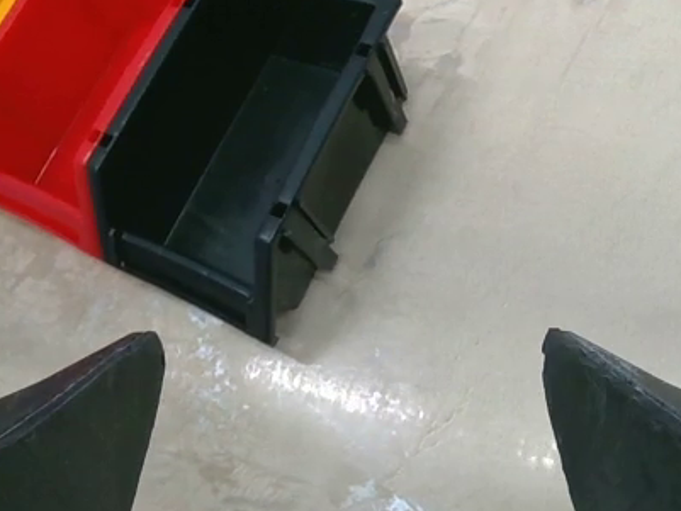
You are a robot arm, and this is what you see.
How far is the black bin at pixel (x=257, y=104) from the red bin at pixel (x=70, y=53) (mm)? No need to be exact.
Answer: 134 millimetres.
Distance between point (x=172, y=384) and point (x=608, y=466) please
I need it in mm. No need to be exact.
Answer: 307 millimetres.
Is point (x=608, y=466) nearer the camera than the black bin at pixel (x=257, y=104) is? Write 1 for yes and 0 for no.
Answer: 1
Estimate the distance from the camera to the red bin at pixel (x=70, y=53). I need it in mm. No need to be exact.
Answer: 449 millimetres.
